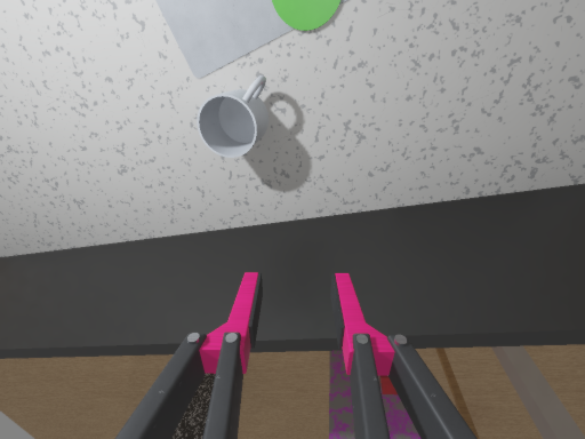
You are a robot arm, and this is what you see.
Would you say the spot at (107, 328) is behind the mug at (233, 120), depth-wise, from the camera's view? Return a boolean.
Answer: false
what's the real distance the mug at (233, 120) to the spot at (282, 309)
Answer in inches.
Answer: roughly 12.4 inches
which one is more distant the spot at (202, 111) or the spot at (248, 373)
Answer: the spot at (248, 373)
More than 20 inches between the camera and the spot at (462, 17)? Return a boolean.
Answer: false
So how far away from us is the spot at (319, 52) in this picture, in inches?
Answer: roughly 15.8 inches
How far from the camera would you say the spot at (567, 239) is, in inches?
Answer: roughly 13.5 inches
